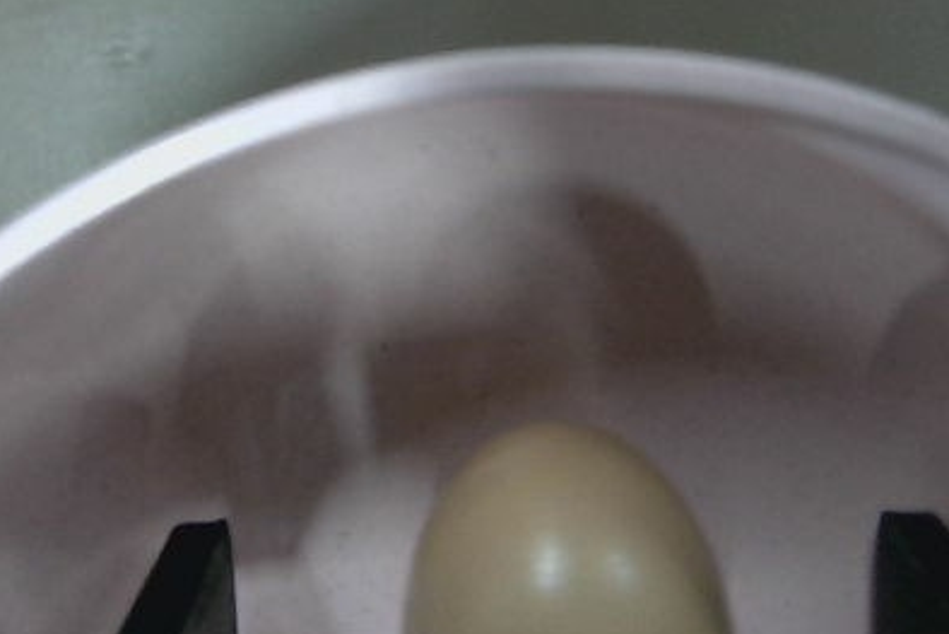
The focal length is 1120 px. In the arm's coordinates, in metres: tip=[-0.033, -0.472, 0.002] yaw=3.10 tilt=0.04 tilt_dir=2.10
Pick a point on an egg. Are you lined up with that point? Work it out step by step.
Egg: at (572, 558)
Where the gripper would land: (546, 554)
Offset right in the picture ~ 0.003 m
Offset up in the picture ~ 0.003 m
Picture right, in the arm's axes = (cos(yaw), sin(yaw)) = (cos(3.10), sin(3.10)) = (-0.999, 0.042)
Picture up, in the arm's axes = (-sin(yaw), cos(yaw)) = (-0.042, -0.999)
Move = offset right * picture right + offset up * picture up = 0.003 * (-0.999, 0.042) + 0.003 * (-0.042, -0.999) = (-0.003, -0.003) m
New position = tip + move = (-0.033, -0.472) + (-0.003, -0.003) = (-0.036, -0.475) m
Distance to move = sqrt((-0.003)**2 + (-0.003)**2) = 0.004 m
Lined up (within 0.02 m)? 0.004 < 0.02, so yes
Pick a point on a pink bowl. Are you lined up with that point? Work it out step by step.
Pink bowl: at (405, 87)
Where the gripper would land: (546, 554)
Offset right in the picture ~ -0.018 m
Offset up in the picture ~ 0.067 m
Picture right, in the arm's axes = (cos(yaw), sin(yaw)) = (cos(3.10), sin(3.10)) = (-0.999, 0.042)
Picture up, in the arm's axes = (-sin(yaw), cos(yaw)) = (-0.042, -0.999)
Move = offset right * picture right + offset up * picture up = -0.018 * (-0.999, 0.042) + 0.067 * (-0.042, -0.999) = (0.015, -0.068) m
New position = tip + move = (-0.033, -0.472) + (0.015, -0.068) = (-0.018, -0.540) m
Distance to move = sqrt(0.015**2 + (-0.068)**2) = 0.070 m
Lined up (within 0.02 m)? 0.070 >= 0.02, so no
